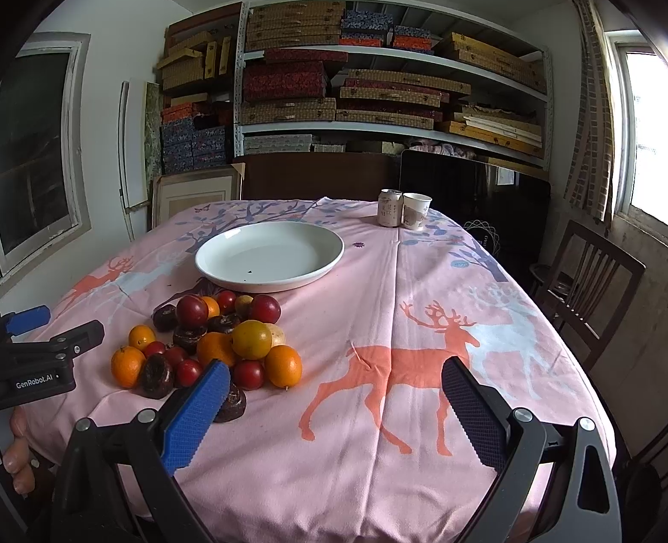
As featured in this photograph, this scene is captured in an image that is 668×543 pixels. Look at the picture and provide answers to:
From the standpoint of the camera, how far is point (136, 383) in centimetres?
19.4

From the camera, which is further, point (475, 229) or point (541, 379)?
point (475, 229)

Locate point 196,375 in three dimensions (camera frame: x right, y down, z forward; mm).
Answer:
(-129, 95, 207)

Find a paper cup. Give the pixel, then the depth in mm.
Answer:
(416, 211), 619 mm

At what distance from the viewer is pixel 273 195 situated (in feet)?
4.686

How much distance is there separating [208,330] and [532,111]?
6.749 feet

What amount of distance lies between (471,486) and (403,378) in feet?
0.417

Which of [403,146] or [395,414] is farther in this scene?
[403,146]

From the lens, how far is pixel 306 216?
2.323 feet

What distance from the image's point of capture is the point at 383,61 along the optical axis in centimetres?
126.8

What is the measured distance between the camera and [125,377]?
0.609ft

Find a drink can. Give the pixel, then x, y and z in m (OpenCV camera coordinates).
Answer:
(390, 208), at (0.142, -0.158, 0.640)

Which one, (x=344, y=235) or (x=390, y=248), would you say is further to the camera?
(x=344, y=235)

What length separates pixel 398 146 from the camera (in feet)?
4.553

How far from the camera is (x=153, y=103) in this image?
3.815ft

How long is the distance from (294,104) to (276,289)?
1267 mm

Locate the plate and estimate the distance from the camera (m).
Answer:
(269, 255), 0.472 m

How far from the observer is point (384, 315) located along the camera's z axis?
0.331m

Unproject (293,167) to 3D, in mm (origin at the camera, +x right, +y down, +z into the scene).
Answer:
(-222, -575, 1375)

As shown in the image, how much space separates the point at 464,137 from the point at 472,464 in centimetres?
154.4
